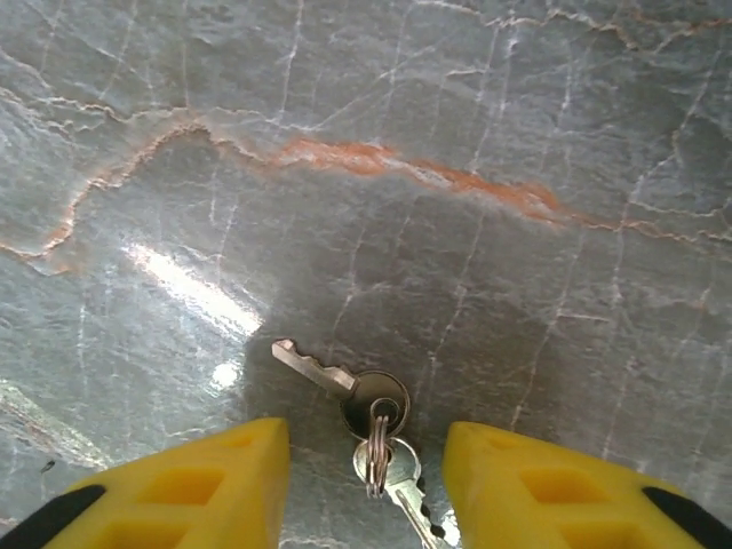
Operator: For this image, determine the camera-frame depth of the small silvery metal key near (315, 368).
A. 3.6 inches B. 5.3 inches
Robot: A
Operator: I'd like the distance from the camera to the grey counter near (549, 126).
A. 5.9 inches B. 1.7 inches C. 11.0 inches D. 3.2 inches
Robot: D
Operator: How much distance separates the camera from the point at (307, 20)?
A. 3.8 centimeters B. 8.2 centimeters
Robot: B
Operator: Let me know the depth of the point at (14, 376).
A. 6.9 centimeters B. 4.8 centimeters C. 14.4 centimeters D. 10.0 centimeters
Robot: D
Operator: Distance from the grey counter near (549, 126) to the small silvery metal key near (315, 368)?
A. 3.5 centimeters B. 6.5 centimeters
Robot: B
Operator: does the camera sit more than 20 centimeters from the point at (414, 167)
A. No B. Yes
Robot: A
